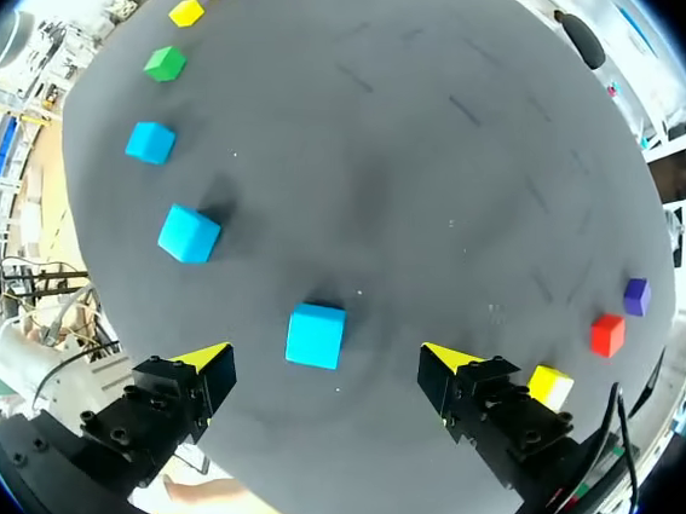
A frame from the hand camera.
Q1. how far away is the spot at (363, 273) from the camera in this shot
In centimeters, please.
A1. Estimated at 16.2 centimeters.

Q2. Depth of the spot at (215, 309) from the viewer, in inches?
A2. The spot at (215, 309) sits about 6.7 inches away.

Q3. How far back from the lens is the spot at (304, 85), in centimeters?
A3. That's 16.6 centimeters.

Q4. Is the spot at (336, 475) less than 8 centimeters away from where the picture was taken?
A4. No

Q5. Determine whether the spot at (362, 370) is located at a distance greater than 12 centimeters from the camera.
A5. Yes

